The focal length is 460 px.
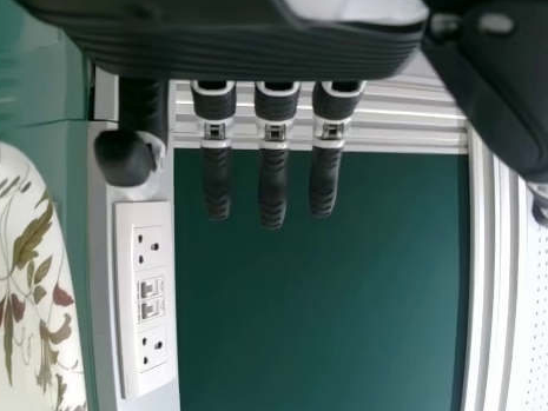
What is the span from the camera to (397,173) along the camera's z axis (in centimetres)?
51.6

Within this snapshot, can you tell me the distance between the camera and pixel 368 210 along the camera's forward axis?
51.2cm

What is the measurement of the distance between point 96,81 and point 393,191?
1.105ft

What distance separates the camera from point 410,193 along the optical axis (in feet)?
1.706

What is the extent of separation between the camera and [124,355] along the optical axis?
0.370 metres

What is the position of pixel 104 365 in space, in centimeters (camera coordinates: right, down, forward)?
(-14.3, 13.8, 36.3)

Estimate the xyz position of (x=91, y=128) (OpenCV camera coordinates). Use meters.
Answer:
(-0.149, -0.062, 0.354)

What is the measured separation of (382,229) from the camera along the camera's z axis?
1.691 ft

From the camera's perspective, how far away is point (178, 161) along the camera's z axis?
455 millimetres

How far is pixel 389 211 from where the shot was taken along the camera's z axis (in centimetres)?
51.5

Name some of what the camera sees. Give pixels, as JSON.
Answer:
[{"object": "green board", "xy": [317, 316]}, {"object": "wall socket panel", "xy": [147, 298]}]

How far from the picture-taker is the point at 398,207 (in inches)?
20.37
